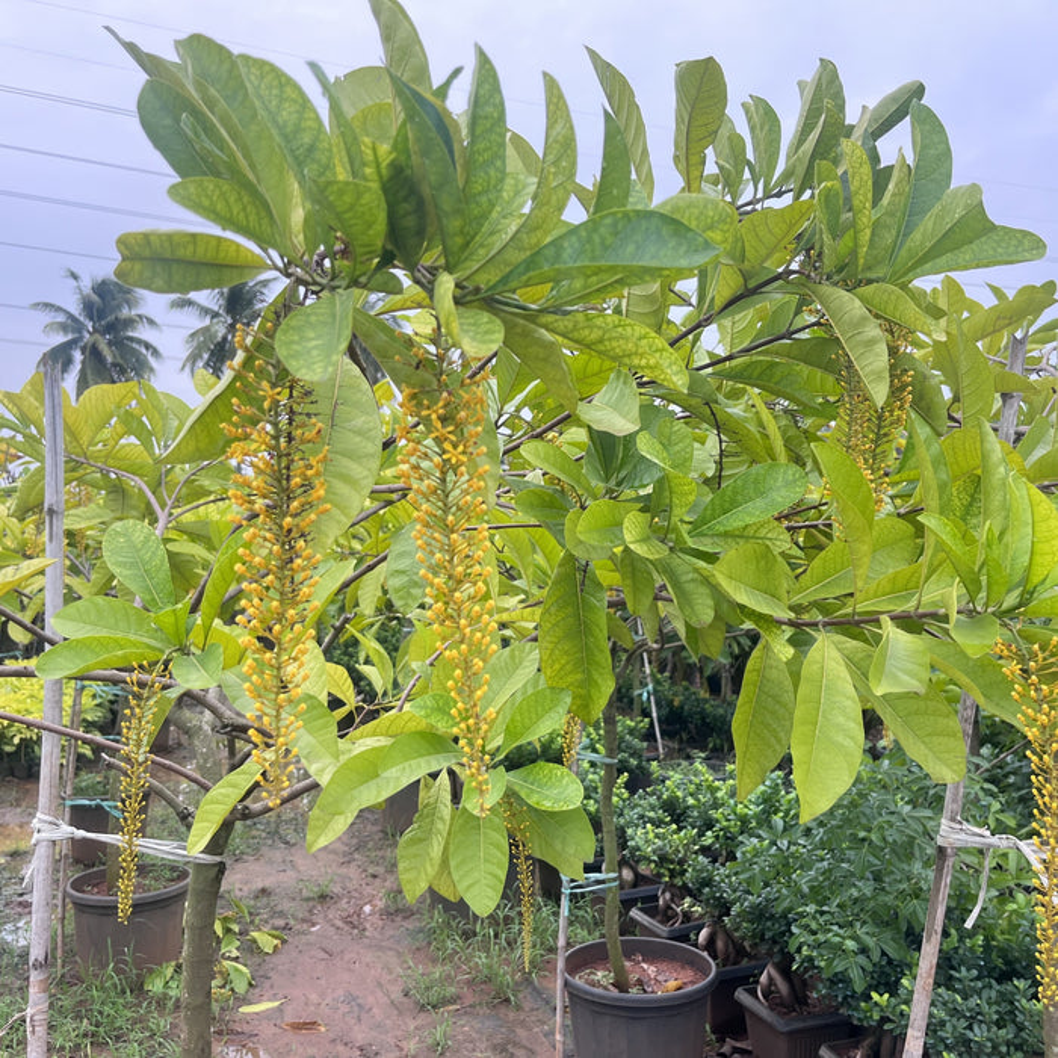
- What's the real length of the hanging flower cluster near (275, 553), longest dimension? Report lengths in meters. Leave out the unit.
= 0.477
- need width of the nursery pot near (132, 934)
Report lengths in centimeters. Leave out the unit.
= 32.1
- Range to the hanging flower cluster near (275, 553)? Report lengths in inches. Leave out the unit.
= 56.1
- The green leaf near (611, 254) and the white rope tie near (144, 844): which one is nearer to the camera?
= green leaf
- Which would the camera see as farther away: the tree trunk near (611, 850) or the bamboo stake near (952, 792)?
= tree trunk
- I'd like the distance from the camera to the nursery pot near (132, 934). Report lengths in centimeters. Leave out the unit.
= 395.5
